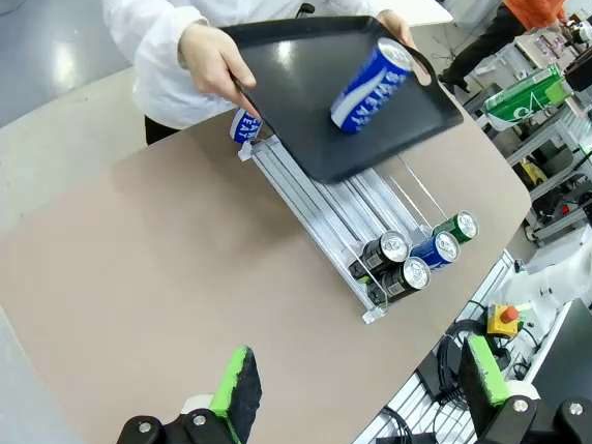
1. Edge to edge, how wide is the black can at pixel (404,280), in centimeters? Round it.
Roughly 5 cm
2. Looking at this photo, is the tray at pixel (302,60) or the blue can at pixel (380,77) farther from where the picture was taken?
The tray
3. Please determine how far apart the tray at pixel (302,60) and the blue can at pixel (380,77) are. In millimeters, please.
Roughly 180 mm
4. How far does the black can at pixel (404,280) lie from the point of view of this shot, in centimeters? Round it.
Roughly 55 cm
